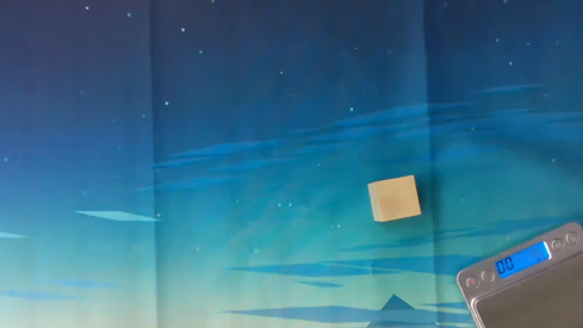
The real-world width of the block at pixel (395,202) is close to 0.04 metres.
